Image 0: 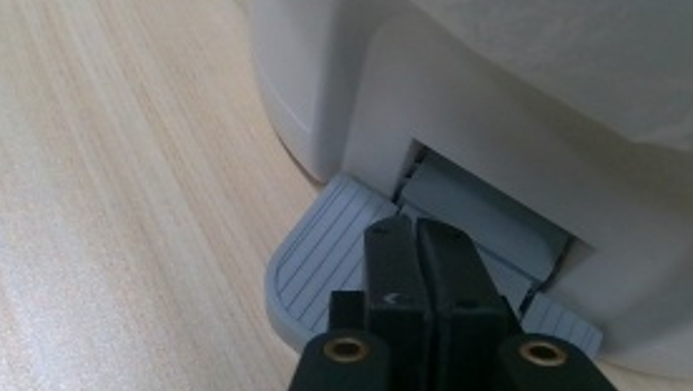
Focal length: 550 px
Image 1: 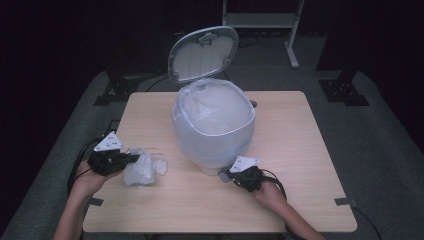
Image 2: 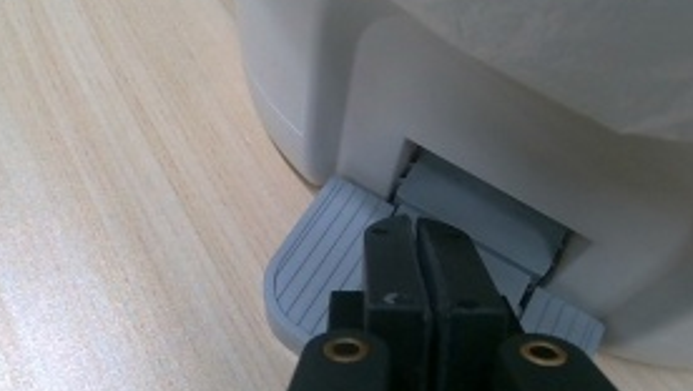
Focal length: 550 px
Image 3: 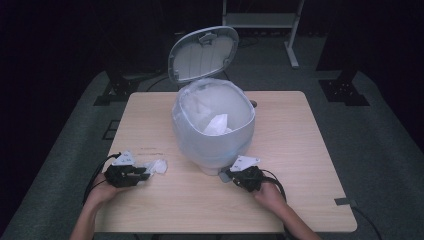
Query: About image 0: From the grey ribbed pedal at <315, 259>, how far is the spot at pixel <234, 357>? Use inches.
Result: 1.0
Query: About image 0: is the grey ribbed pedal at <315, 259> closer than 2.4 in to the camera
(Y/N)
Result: N
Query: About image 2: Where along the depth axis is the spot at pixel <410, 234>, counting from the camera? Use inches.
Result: 3.6
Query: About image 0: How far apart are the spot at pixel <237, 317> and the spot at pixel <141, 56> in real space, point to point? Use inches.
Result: 3.1
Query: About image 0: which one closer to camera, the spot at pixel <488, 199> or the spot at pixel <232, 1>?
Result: spot at pixel <488, 199>
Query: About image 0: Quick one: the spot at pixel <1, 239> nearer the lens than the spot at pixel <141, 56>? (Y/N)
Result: Y
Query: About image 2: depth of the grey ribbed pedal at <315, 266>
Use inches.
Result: 4.0
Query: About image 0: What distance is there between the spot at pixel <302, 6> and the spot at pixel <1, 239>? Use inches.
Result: 3.3
